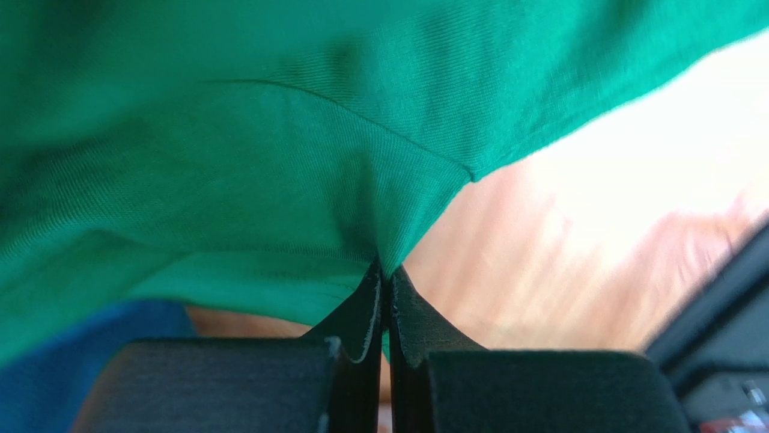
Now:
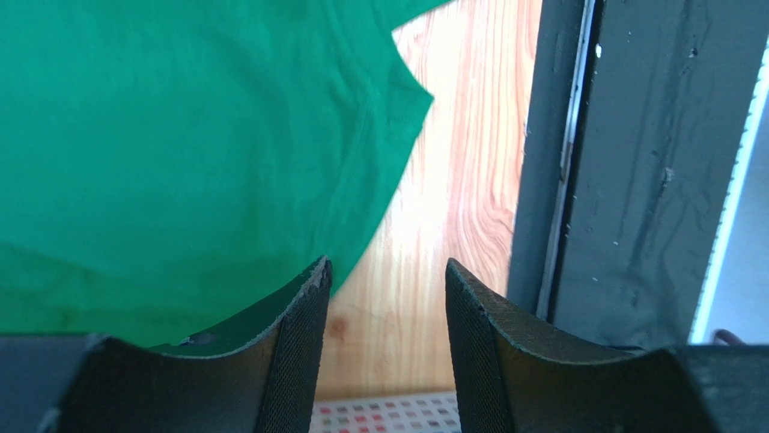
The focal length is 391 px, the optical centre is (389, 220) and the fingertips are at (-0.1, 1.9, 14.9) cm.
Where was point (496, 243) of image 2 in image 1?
[700, 263]
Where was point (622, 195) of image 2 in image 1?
out of view
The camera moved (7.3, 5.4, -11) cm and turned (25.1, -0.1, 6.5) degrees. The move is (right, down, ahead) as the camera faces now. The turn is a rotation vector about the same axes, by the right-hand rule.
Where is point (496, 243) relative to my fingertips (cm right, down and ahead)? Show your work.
Match in image 1: (700, 263)
Lens distortion: small
Without the rotation = (700, 263) rotated by (-25.1, 0.1, -6.5) degrees = (758, 414)
Parallax in x = 758 - 496 = 262 px
Pixels from centre = 758 - 389 = 369 px
Depth = (focal length * move right - pixels from centre * move ahead) / parallax = (391 * 7.3 - 369 * (-11)) / 262 = (2854.3 - (-4059)) / 262 = 6913.3 / 262 = 26.4 cm
Right of the camera = (x - centre x) * depth / focal length = (496 - 389) * 26.4 / 391 = 7.2 cm
Down from the camera = (y - centre y) * depth / focal length = (243 - 220) * 26.4 / 391 = 1.6 cm
From the fingertips = (right, down, depth) - fingertips = (7.2, 1.6, 26.4) - (-0.1, 1.9, 14.9) = (7.3, -0.3, 11.5) cm
Between the fingers? no
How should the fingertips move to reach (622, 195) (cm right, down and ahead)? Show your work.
Match in image 1: out of view, so can't triangulate
Depth by eye ~ 26.6 cm
Right of the camera = (x - centre x) * depth / focal length = (622 - 389) * 26.6 / 391 = 15.9 cm
Down from the camera = (y - centre y) * depth / focal length = (195 - 220) * 26.6 / 391 = -1.7 cm
From the fingertips = (right, down, depth) - fingertips = (15.9, -1.7, 26.6) - (-0.1, 1.9, 14.9) = (16.0, -3.6, 11.7) cm
Between the fingers? no
